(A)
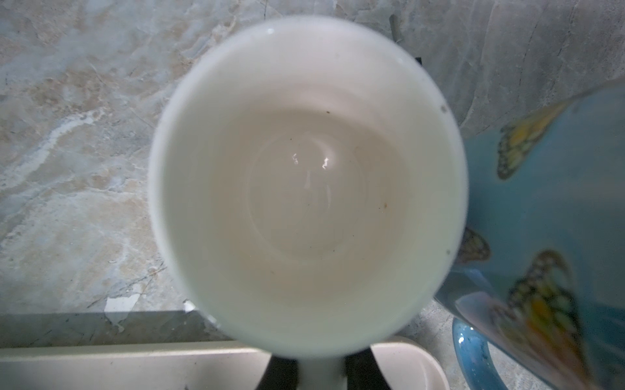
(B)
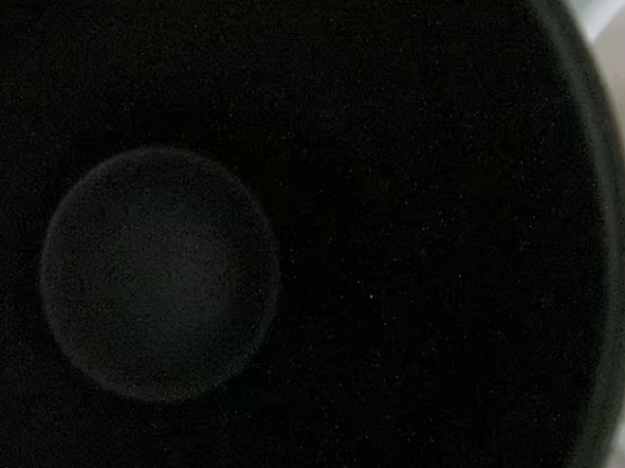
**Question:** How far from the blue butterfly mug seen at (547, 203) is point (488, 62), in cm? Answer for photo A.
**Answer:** The vector from point (488, 62) to the blue butterfly mug seen at (547, 203) has a length of 15.9 cm.

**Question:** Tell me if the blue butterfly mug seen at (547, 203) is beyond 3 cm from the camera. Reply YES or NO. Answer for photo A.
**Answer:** YES

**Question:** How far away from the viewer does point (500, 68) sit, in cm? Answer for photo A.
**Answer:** Point (500, 68) has a depth from the camera of 15.8 cm.

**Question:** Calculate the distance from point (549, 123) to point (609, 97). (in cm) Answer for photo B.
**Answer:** The segment joining point (549, 123) and point (609, 97) has a length of 0.6 cm.

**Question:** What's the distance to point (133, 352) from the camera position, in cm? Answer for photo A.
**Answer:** The distance between the camera and point (133, 352) comes out to 12.4 cm.

